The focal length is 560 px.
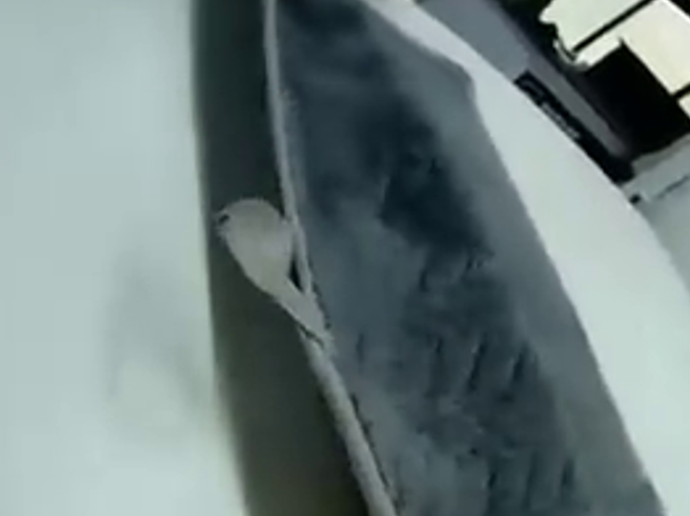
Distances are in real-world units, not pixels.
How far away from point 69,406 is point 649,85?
4102 millimetres

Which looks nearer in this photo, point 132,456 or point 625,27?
point 132,456

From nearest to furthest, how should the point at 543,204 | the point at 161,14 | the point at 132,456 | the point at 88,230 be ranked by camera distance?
1. the point at 132,456
2. the point at 88,230
3. the point at 161,14
4. the point at 543,204

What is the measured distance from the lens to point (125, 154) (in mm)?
164

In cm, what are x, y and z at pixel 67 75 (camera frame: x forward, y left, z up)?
(17.0, 9.6, 6.9)

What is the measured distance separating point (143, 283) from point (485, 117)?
0.444 metres

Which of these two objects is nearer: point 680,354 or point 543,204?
point 543,204

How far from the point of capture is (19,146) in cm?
13.9

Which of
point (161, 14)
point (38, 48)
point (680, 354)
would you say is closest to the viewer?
point (38, 48)

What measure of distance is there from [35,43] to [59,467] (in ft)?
0.501

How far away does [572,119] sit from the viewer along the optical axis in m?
2.416

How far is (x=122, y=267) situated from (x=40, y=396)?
4.4cm

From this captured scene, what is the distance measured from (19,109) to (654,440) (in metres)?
0.403

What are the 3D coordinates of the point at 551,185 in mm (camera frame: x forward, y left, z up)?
(552, -209, 83)

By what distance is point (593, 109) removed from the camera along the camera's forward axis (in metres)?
2.366

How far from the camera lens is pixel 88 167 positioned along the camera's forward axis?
15.1cm

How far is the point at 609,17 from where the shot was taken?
158.02 inches

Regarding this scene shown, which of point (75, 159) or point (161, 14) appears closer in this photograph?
point (75, 159)

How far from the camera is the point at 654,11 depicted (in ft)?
12.144

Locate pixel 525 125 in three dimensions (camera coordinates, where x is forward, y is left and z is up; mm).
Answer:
(659, -214, 174)

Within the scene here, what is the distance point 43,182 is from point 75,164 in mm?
14

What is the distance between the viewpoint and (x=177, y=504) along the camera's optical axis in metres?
0.106

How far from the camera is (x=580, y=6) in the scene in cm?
427.3
